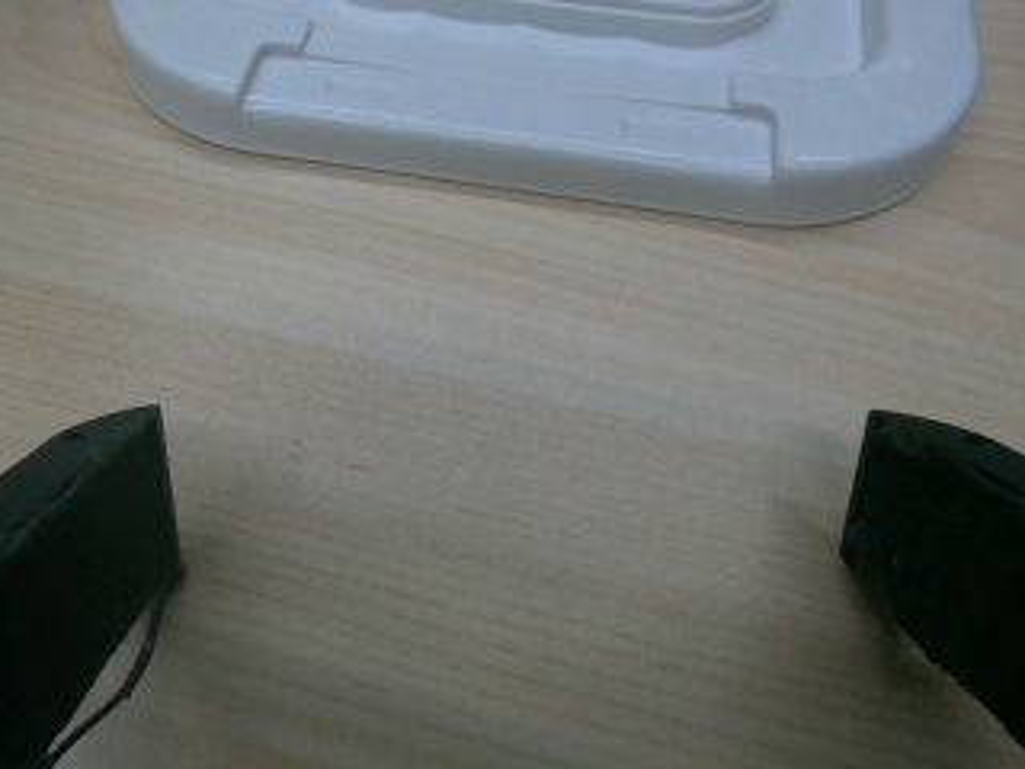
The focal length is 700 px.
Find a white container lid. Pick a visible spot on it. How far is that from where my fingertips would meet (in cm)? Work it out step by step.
Where the fingertips would meet: at (502, 424), depth ≈ 11.2 cm
White container lid: at (747, 110), depth ≈ 12.3 cm
Forward = object depth - fingertip depth = 12.3 - 11.2 = 1.1 cm
Right of the fingertips ≈ 4.4 cm
Down from the fingertips ≈ -5.5 cm
Straight-line distance = √(forward² + right² + down²) = √(1.1² + 4.4² + (-5.5)²) = 7.1 cm
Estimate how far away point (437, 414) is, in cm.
10.7
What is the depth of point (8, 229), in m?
0.124
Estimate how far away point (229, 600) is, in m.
0.094
